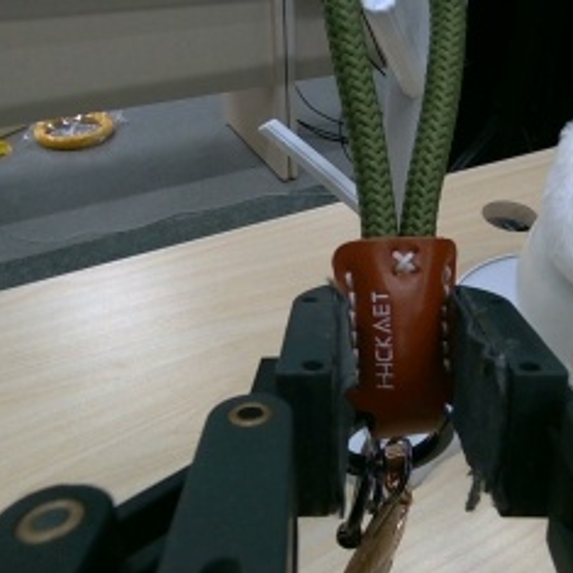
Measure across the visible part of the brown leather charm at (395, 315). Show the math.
True span: about 3.7 cm
Opposite edges: (395, 237), (395, 435)
Apparent span = 435 - 237 = 198 px
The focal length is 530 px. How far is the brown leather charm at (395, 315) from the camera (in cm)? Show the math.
Depth = focal length * true span / apparent span = 530 * 3.7 / 198 = 9.9 cm
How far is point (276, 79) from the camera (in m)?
1.54
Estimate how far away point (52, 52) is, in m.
1.24
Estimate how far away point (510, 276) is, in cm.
36.8
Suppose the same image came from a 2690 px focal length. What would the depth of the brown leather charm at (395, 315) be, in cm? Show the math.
Depth = focal length * true span / apparent span = 2690 * 3.7 / 198 = 50.3 cm
